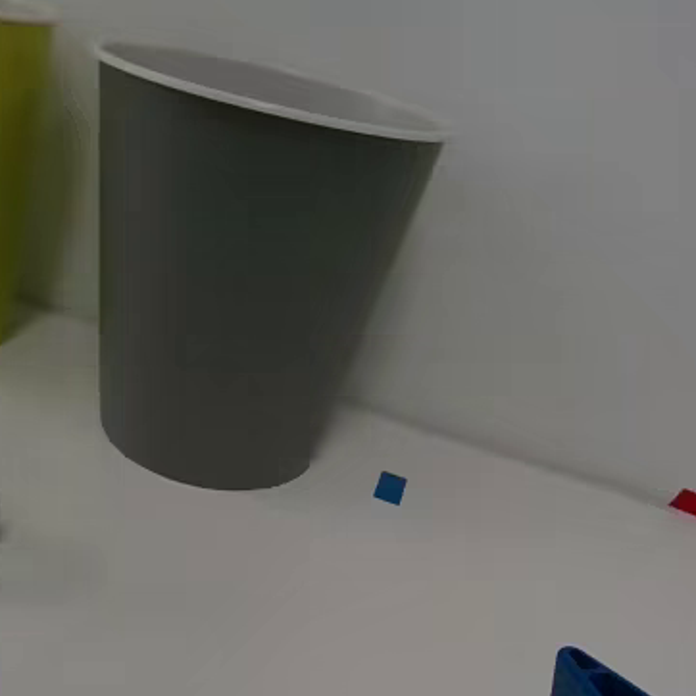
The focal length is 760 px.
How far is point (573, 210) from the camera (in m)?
0.51
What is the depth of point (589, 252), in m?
0.52
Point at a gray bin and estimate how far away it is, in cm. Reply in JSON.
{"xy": [241, 306], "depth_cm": 40.4}
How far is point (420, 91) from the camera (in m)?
0.50
